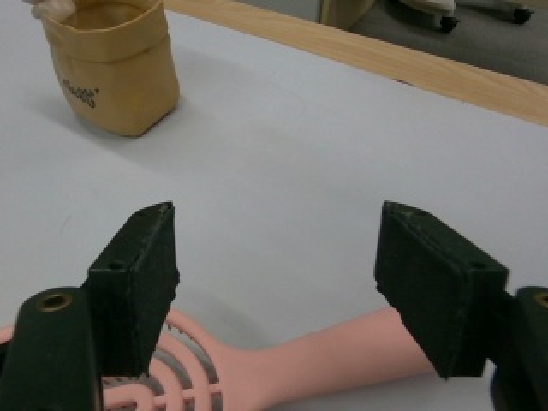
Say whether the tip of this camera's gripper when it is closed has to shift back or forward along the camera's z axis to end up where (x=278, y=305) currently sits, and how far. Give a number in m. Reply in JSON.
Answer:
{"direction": "forward", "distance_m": 0.066}

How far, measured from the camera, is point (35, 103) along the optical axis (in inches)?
10.89

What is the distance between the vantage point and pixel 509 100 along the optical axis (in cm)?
32.2

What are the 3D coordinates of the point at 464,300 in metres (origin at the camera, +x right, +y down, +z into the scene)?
(0.034, 0.017, 0.070)

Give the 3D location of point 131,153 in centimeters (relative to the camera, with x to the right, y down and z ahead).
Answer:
(-9.6, -3.5, 24.3)

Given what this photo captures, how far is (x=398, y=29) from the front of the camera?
163.4 centimetres

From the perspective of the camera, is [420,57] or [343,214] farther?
[420,57]

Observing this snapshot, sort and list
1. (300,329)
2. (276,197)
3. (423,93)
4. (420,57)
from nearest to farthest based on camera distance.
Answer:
(300,329) < (276,197) < (423,93) < (420,57)

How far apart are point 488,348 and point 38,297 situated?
85 millimetres

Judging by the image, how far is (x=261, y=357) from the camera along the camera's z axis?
0.451 ft

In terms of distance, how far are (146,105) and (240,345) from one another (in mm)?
166

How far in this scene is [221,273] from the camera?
0.19m

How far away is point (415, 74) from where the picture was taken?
344 mm

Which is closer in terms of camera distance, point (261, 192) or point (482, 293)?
point (482, 293)

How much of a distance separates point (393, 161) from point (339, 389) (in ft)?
0.49

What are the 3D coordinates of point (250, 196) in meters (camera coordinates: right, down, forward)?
(-0.014, -0.006, 0.222)

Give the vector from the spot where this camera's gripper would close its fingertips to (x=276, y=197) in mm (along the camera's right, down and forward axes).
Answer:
(1, -11, 110)

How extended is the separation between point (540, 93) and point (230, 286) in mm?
316

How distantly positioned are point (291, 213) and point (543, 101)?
0.25 meters

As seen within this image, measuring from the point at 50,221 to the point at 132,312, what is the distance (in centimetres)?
17.2

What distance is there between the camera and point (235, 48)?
336mm

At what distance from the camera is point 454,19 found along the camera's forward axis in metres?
1.60

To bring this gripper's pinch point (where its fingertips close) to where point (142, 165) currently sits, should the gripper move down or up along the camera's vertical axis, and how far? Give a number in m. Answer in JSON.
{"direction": "up", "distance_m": 0.033}

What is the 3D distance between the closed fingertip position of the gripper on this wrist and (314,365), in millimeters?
60

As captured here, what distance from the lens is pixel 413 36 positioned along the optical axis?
1.60 m

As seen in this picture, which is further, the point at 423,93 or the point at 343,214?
the point at 423,93

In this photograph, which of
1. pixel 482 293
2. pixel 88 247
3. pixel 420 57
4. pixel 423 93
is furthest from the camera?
pixel 420 57
